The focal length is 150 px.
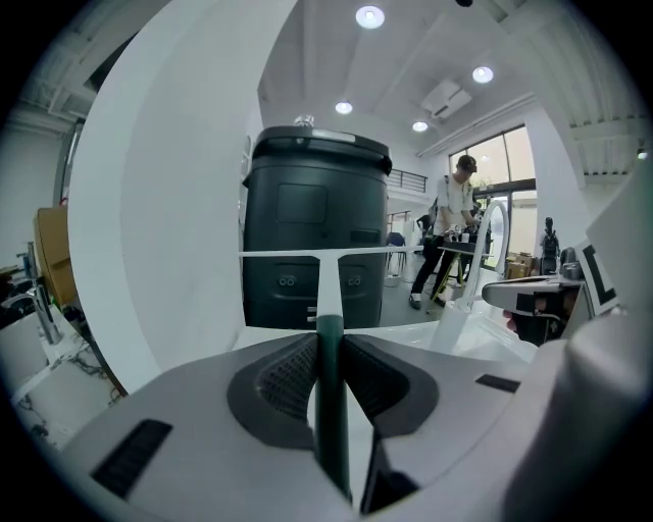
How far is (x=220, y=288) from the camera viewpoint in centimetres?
23.6

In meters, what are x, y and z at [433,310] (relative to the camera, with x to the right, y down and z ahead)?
(1.123, 0.555, 1.432)

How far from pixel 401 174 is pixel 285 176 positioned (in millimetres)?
6504

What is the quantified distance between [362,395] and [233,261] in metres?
0.306

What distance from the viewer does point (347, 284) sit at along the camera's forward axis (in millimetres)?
533

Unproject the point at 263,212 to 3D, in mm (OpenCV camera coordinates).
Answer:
(-202, -145, 450)

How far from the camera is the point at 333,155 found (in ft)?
1.448

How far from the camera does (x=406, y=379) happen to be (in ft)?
0.168

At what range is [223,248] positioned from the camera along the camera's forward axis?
0.246 m

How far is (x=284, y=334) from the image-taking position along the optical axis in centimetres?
29.4

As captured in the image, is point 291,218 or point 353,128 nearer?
point 291,218

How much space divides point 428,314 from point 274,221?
1651 millimetres

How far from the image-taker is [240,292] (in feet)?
1.033

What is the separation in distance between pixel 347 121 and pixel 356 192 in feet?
19.542

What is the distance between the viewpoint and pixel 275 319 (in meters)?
0.508

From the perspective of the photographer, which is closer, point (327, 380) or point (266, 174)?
point (327, 380)

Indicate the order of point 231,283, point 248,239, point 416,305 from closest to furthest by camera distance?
point 231,283
point 248,239
point 416,305

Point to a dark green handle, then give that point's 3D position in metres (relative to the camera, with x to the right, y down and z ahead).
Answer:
[331,383], at (0.002, 0.089, 0.092)

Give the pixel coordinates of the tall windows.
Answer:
(508,164)
